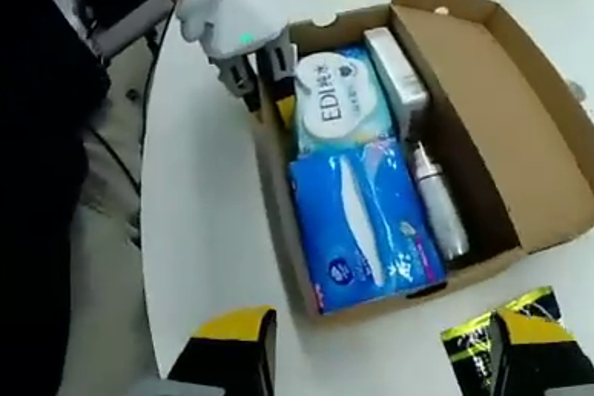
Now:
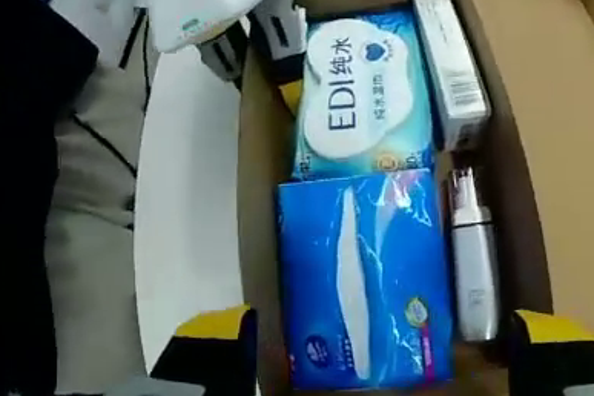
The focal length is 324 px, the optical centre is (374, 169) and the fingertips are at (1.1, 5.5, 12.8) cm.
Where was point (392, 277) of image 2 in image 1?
[385, 207]
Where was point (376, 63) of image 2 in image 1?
[348, 78]
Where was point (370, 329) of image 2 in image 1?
[377, 244]
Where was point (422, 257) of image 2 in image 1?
[402, 193]
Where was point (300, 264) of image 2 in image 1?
[315, 212]
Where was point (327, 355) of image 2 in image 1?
[349, 271]
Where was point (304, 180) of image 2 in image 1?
[307, 158]
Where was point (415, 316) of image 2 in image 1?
[408, 231]
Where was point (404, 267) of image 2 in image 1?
[392, 201]
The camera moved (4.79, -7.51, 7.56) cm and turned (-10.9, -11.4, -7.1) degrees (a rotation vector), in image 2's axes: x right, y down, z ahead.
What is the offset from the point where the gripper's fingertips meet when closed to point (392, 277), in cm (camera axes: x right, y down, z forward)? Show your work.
In image 1: (385, 207)
Lens distortion: small
Corrected for the turn = (385, 207) rotated by (10.9, 11.4, 7.1) degrees = (450, 150)
Shift in y = 150 - 277 = -127 px
Pixels from centre = 150 - 169 = -19 px
Depth = (focal length * move down - pixels from centre * move ahead) / shift = (324 * (-7.51) - (-19) * 7.56) / (-127) = (-2433.24 - (-143.64)) / (-127) = -2289.6 / (-127) = 18.0 cm
Right of the camera ~ 1.0 cm
Down from the camera ~ 6.3 cm
Offset = (right, down, depth) - fingertips = (1.0, 6.3, 18.0) - (1.1, 5.5, 12.8) = (-0.1, 0.8, 5.2) cm
Is that point where the fingertips would close? no
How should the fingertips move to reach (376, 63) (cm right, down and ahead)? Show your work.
In image 1: (348, 78)
Lens distortion: small
Corrected for the turn = (348, 78) rotated by (10.9, 11.4, 7.1) degrees = (430, 7)
Shift in y = 7 - 63 = -56 px
Pixels from centre = 7 - 169 = -162 px
Depth = (focal length * move down - pixels from centre * move ahead) / shift = (324 * (-7.51) - (-162) * 7.56) / (-56) = (-2433.24 - (-1224.72)) / (-56) = -1208.52 / (-56) = 21.6 cm
Right of the camera ~ 0.1 cm
Down from the camera ~ -7.3 cm
Offset = (right, down, depth) - fingertips = (0.1, -7.3, 21.6) - (1.1, 5.5, 12.8) = (-1.0, -12.8, 8.8) cm
Is that point where the fingertips would close? no
